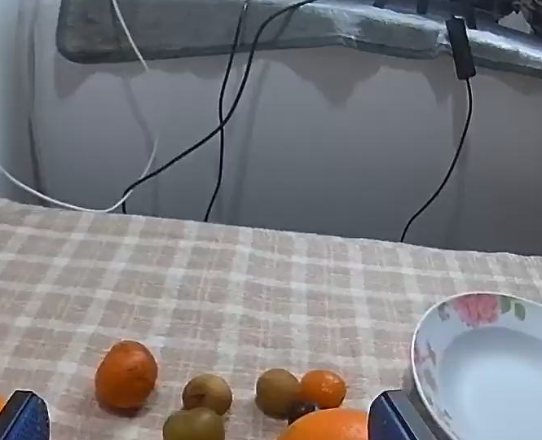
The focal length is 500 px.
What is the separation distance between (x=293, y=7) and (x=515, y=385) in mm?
416

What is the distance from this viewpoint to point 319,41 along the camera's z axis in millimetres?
508

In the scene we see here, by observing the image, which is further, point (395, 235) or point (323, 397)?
point (395, 235)

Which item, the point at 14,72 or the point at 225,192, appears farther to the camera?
the point at 225,192

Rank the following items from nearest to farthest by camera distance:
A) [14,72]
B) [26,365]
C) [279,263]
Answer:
[26,365] < [279,263] < [14,72]

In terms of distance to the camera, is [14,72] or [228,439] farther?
[14,72]

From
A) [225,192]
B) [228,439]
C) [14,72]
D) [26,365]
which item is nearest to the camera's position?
[228,439]

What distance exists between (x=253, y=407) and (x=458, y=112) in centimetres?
43.6

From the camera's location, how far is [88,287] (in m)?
0.36

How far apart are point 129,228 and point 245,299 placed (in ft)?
0.45

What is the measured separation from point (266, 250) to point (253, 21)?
0.824 feet

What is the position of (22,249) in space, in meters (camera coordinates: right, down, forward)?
(-0.213, 0.023, 0.393)

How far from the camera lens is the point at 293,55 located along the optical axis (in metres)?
0.54

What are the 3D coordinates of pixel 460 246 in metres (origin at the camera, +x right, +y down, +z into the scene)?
(0.261, 0.032, 0.655)

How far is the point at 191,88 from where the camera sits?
1.819 feet

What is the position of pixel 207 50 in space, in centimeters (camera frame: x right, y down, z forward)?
(-6.6, -18.7, 52.5)

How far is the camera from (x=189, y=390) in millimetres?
269

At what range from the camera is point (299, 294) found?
39.1 centimetres

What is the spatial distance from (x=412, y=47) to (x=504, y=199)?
243mm

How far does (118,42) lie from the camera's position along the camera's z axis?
20.19 inches

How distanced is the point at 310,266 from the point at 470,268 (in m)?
0.16

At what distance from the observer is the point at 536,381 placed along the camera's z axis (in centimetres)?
31.9

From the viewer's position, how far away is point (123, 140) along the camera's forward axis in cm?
58.4
